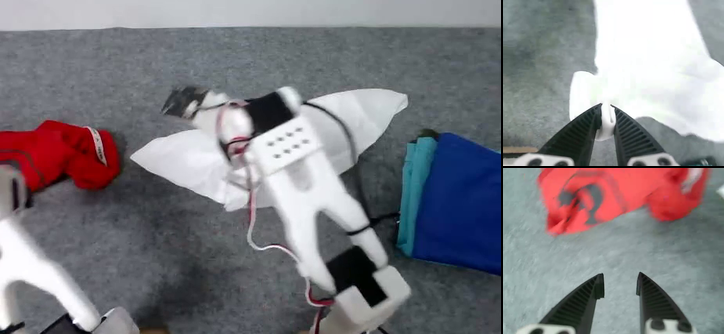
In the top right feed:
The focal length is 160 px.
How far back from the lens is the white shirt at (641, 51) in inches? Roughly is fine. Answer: 9
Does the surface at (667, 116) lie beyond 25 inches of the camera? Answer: No.
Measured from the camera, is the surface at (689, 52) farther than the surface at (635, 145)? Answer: Yes.
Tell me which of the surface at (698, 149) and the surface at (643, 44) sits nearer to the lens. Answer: surface at (643, 44)
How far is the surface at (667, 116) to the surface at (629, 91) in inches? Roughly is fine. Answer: 3
